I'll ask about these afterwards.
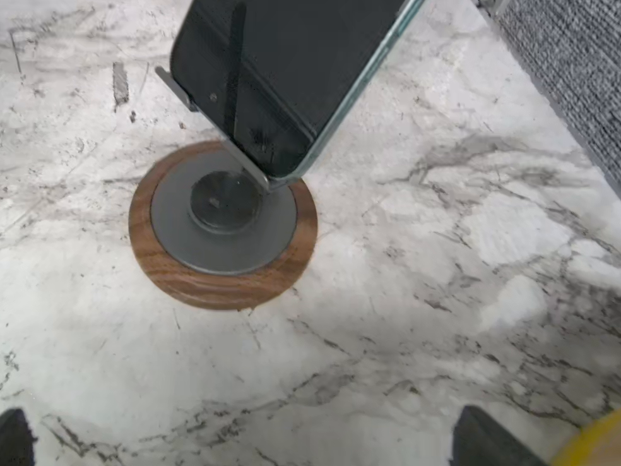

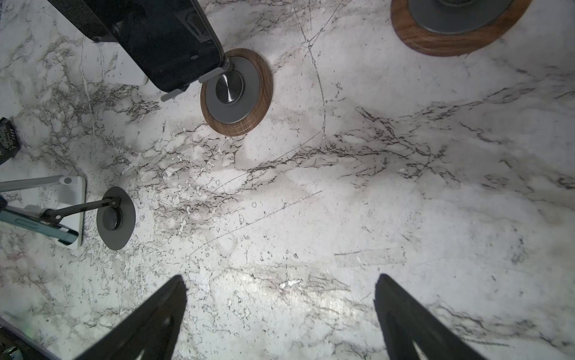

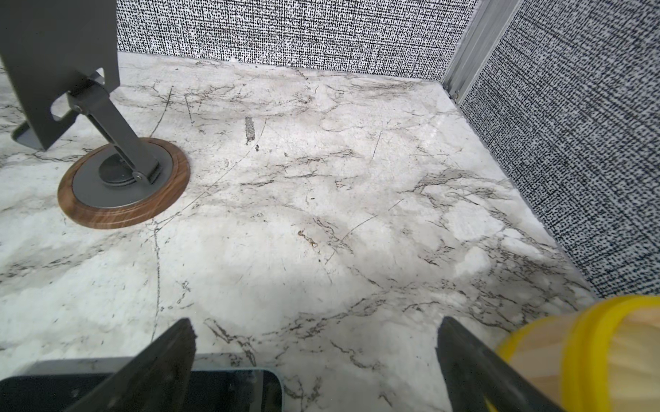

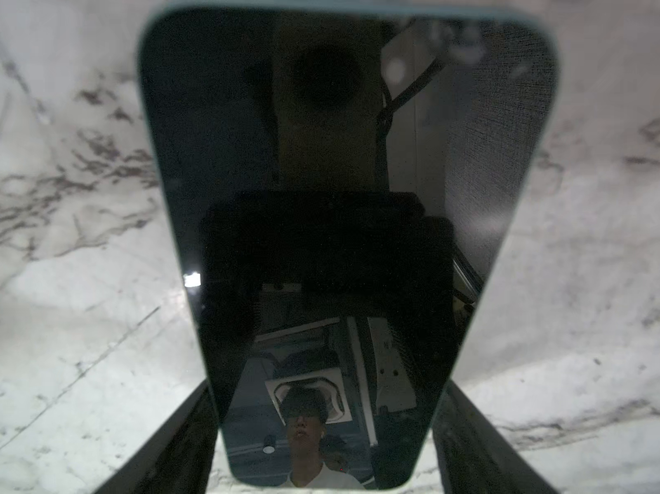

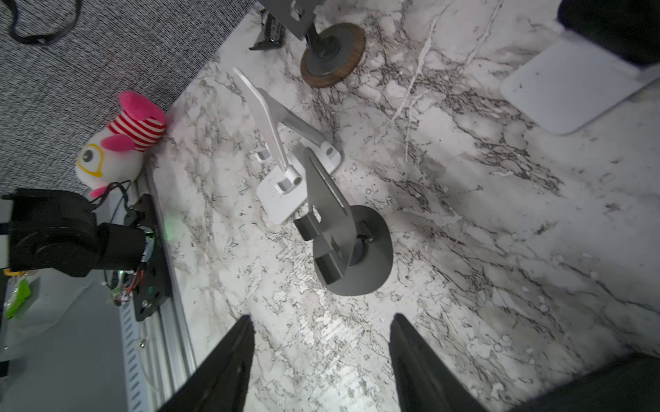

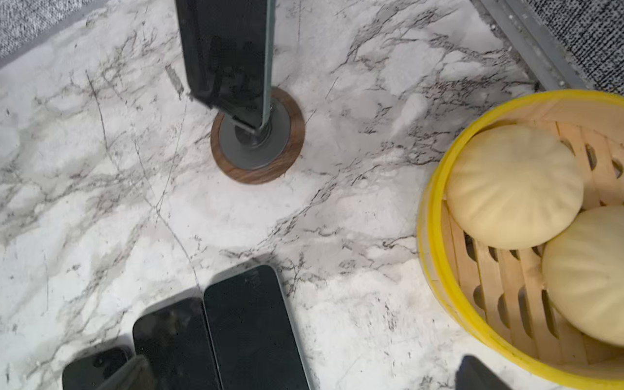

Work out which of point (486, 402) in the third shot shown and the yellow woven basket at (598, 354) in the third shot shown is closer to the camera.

Point (486, 402) in the third shot shown

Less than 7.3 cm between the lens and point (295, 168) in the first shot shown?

No

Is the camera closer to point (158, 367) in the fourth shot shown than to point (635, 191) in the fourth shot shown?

No

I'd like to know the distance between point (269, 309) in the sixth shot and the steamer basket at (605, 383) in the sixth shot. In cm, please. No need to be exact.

21 cm

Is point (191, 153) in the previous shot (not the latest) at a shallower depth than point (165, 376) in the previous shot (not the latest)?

No

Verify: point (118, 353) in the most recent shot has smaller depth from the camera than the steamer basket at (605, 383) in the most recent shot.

No

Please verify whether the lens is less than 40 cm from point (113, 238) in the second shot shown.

Yes

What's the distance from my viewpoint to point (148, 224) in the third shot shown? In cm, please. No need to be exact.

18 cm

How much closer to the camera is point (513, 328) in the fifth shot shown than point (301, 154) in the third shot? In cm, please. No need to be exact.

9 cm

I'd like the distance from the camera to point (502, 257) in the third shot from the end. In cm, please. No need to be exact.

7 cm

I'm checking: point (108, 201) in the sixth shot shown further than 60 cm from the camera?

No

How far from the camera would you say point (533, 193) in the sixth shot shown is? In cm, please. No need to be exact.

19 cm

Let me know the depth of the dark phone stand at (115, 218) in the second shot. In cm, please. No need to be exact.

29 cm

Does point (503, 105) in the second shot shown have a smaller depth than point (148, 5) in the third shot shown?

Yes

